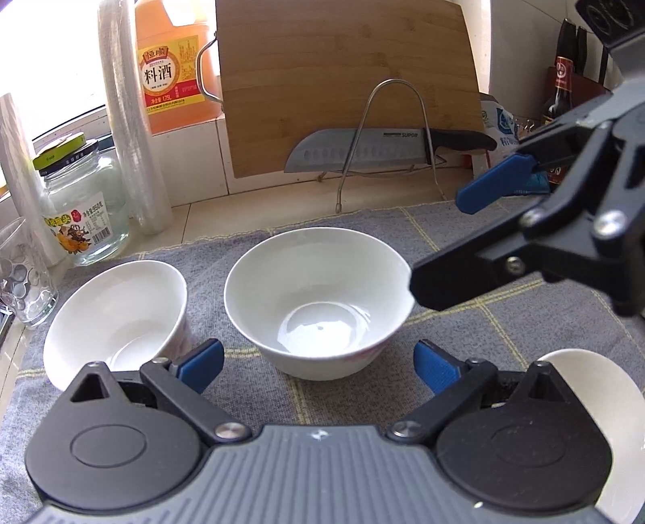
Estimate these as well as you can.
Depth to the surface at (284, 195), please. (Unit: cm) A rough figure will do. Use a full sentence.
In camera coordinates, the surface at (284, 195) has a depth of 38 cm.

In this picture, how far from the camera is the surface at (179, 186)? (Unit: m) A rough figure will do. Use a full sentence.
The surface at (179, 186) appears at a camera distance of 0.37 m.

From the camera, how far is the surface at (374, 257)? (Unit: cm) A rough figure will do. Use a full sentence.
From the lens, the surface at (374, 257) is about 20 cm away.

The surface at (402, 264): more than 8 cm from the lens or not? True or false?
true

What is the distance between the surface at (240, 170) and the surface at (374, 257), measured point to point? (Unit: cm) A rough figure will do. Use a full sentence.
The segment joining the surface at (240, 170) and the surface at (374, 257) has a length of 18 cm.

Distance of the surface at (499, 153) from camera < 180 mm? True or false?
false

